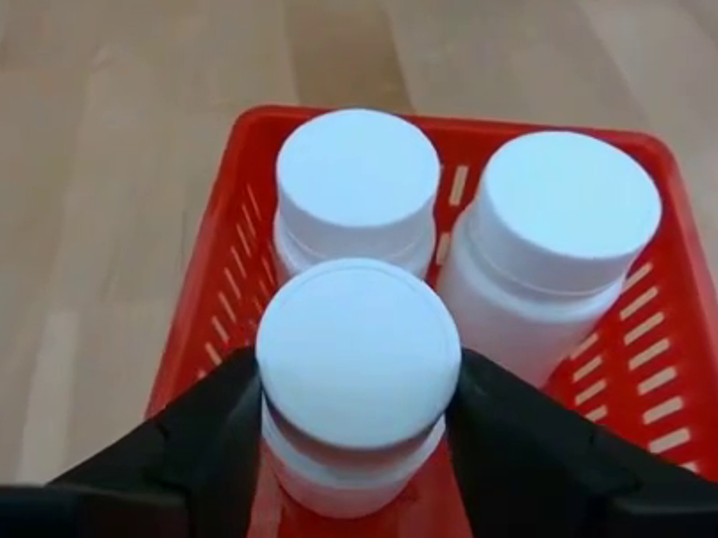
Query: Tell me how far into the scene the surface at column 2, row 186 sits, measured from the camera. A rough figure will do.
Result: Approximately 0.22 meters.
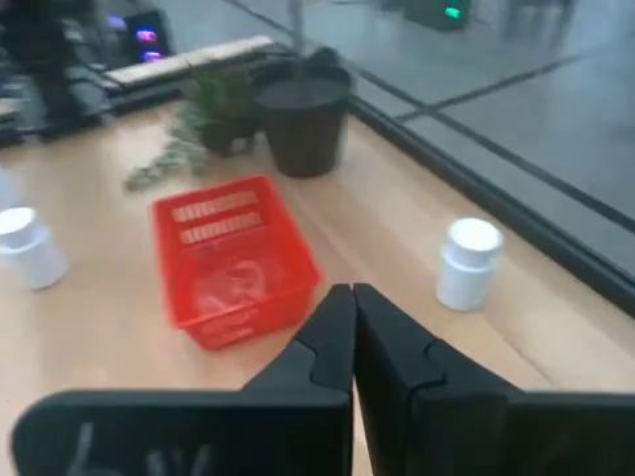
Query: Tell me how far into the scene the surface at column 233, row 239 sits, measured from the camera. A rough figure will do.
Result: Approximately 0.43 meters.
